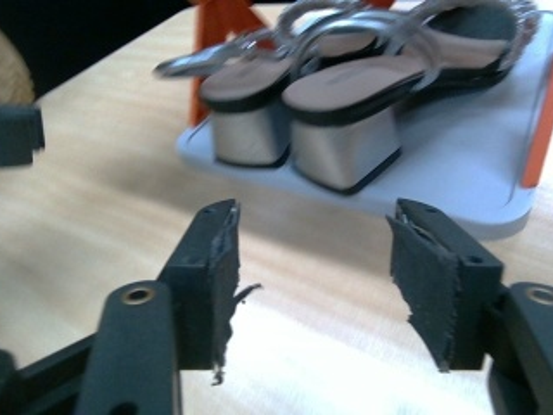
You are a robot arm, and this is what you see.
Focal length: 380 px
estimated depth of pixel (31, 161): 0.176m
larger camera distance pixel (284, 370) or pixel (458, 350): Pixel (284, 370)
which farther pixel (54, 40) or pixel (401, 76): Pixel (54, 40)
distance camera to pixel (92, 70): 0.492m
